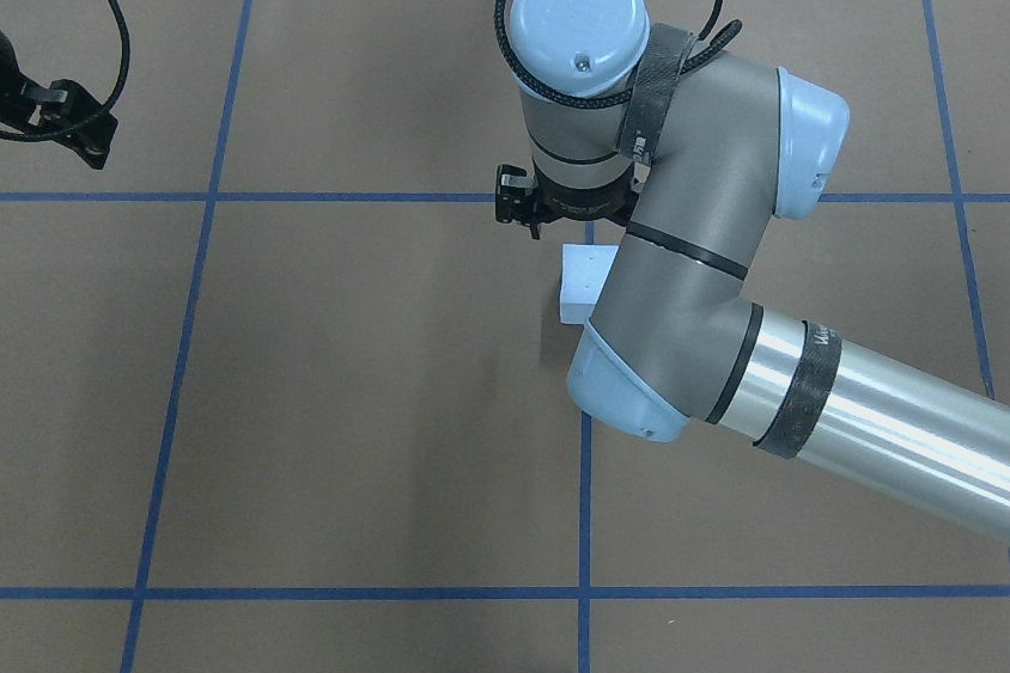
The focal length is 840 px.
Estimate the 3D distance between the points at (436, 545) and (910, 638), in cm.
43.4
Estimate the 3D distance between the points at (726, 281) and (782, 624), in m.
0.430
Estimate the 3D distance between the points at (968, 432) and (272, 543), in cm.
61.2
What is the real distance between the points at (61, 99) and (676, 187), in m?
0.435
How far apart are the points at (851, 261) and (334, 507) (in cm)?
57.0
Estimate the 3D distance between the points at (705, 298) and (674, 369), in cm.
4.3
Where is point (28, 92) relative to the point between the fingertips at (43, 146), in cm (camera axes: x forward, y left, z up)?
-9.1, -5.1, 2.0
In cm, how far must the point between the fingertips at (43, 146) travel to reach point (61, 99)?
12.0
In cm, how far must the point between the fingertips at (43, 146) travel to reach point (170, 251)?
21.3
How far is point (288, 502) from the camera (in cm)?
78.3
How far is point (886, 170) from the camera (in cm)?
91.7
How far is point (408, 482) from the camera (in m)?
0.793
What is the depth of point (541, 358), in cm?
83.7
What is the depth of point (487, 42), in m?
0.973
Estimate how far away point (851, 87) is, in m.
0.950
